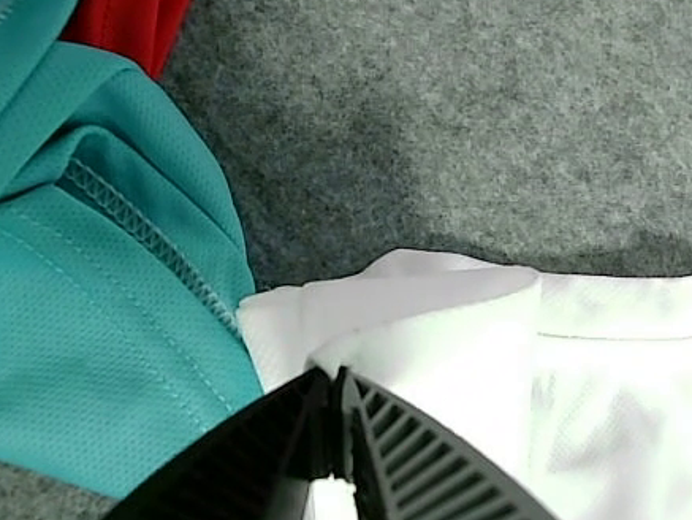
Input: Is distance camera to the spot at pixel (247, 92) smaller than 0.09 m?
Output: No
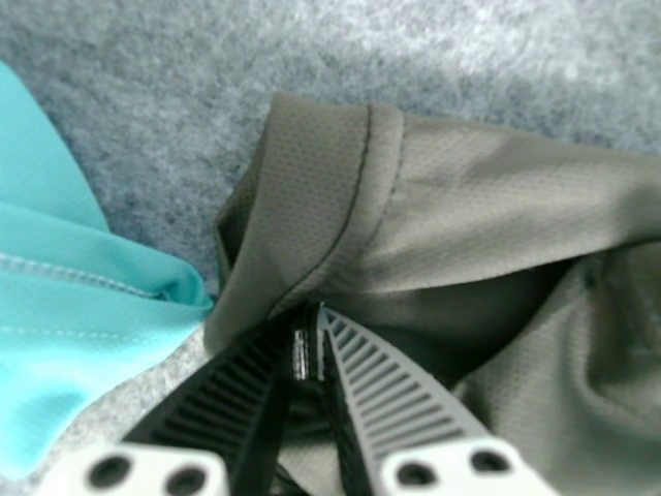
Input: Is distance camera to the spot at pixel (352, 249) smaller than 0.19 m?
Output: Yes
